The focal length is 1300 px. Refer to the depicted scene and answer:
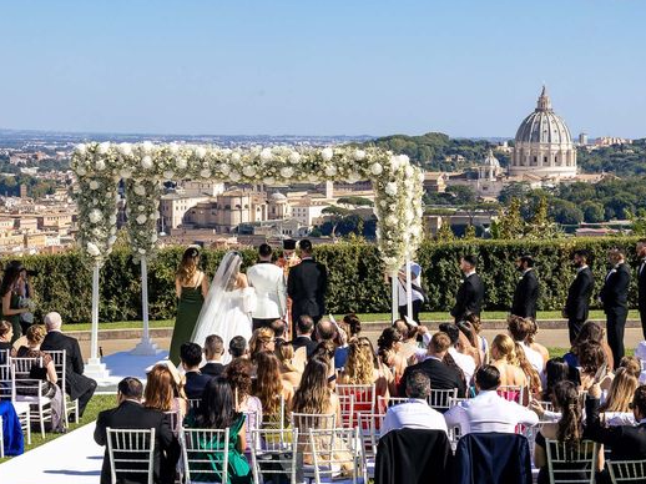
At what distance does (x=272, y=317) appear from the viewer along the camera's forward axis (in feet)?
52.1

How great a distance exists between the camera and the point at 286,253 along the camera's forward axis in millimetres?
16463

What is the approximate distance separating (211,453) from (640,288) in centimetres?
861

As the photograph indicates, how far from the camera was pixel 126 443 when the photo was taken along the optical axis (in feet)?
28.2

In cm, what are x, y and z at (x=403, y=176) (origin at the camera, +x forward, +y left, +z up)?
(1564, -97, 79)

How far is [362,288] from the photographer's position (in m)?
22.9

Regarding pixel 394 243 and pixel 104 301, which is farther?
pixel 104 301

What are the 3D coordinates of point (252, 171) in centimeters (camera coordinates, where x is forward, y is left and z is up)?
(1579, 86, 86)

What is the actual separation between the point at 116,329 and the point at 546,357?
35.0 feet

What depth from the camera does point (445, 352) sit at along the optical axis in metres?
10.2

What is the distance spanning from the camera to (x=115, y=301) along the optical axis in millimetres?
22481

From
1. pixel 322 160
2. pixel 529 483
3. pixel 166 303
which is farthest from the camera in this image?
pixel 166 303

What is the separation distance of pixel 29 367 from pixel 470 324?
4129 millimetres

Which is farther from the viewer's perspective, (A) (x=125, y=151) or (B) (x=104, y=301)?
(B) (x=104, y=301)

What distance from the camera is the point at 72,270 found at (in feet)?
73.6

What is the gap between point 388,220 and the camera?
15715mm

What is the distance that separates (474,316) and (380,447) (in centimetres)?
533

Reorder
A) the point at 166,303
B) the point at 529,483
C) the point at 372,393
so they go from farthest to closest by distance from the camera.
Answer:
the point at 166,303, the point at 372,393, the point at 529,483

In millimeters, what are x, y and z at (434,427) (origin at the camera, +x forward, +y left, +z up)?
(7987, -686, -1138)

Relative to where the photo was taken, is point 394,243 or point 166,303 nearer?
point 394,243

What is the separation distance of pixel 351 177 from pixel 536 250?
27.0 ft

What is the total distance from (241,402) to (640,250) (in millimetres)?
7731

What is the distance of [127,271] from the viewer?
22.4m
